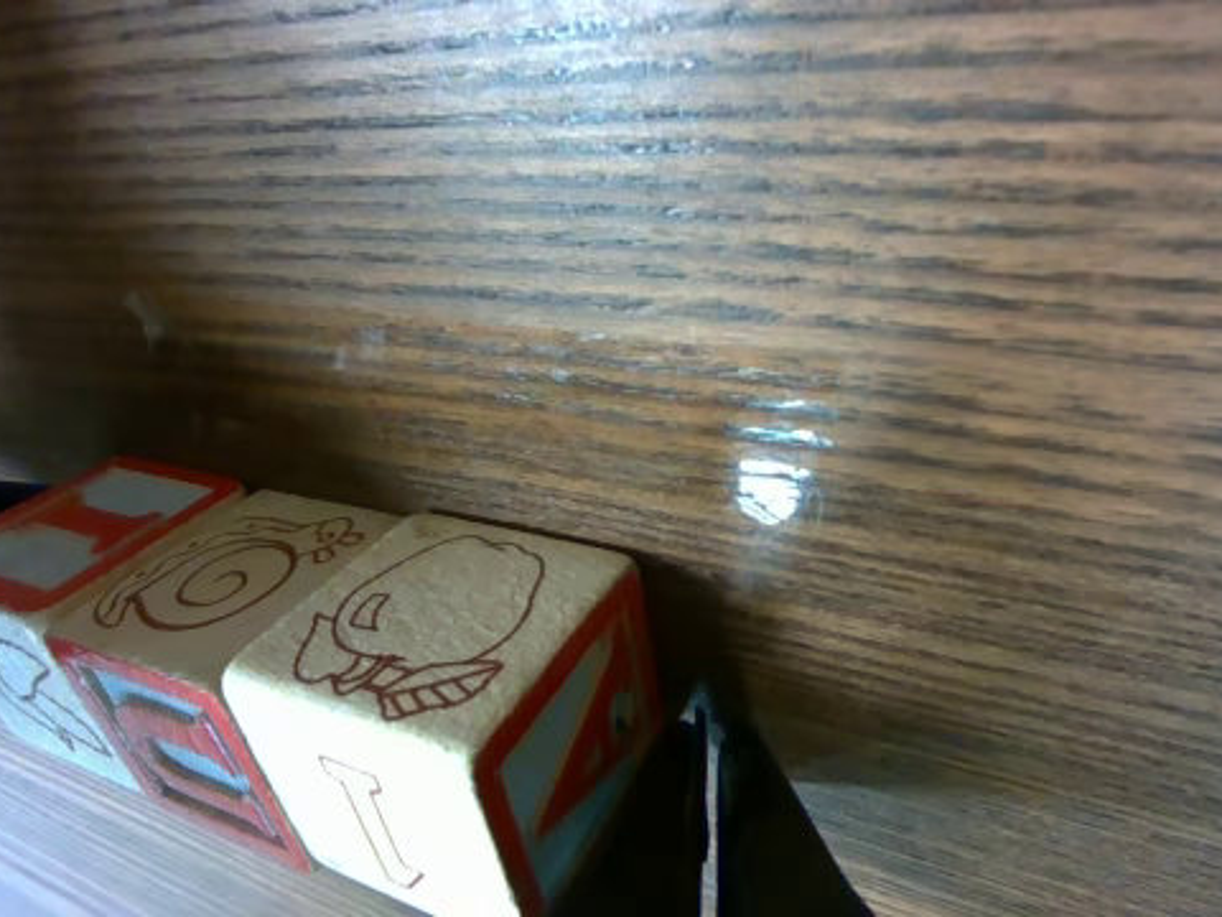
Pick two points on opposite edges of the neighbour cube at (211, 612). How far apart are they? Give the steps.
True size ≈ 3.8 cm
Edge pixels: (163, 804), (240, 503)
Size in pixels = √((240 − 163)² + (804 − 503)²) = 311 px
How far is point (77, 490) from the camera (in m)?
0.11
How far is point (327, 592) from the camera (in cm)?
8.6
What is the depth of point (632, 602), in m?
0.09
